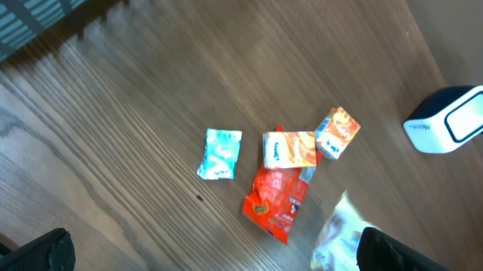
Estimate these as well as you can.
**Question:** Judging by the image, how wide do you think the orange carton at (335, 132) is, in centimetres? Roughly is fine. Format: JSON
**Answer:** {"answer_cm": 8}

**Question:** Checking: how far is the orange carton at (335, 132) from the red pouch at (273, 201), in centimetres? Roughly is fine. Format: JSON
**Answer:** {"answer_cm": 16}

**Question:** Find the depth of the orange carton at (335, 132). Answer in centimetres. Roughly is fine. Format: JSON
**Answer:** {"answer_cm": 47}

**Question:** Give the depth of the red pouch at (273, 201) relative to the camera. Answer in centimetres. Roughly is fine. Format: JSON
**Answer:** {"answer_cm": 43}

